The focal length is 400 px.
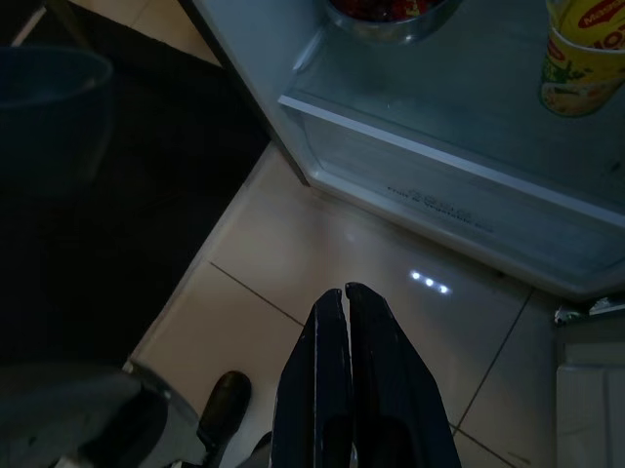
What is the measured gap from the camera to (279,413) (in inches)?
2.73

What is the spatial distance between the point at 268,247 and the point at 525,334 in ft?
1.552

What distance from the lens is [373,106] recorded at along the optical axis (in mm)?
496

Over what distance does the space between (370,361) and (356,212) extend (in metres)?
0.685

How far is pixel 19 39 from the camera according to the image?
115.1 centimetres

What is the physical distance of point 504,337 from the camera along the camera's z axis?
63.0 centimetres

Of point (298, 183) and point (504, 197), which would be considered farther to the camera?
point (298, 183)

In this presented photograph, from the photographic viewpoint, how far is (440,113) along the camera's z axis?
0.469 meters

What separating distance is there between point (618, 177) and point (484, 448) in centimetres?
43.8

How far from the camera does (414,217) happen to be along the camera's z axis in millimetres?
637

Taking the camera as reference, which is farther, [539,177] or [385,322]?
[539,177]

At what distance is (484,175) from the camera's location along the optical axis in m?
0.407

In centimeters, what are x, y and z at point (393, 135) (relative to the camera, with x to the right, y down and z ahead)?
(9.3, -10.9, 45.8)

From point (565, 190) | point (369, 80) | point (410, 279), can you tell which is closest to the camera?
point (565, 190)

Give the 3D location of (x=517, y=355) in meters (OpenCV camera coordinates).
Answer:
(0.321, 0.198, 0.617)

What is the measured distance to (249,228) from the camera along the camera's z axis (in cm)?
80.5

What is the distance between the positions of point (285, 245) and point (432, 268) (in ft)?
0.909

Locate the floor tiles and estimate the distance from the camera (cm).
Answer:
(322, 263), 74.4 cm
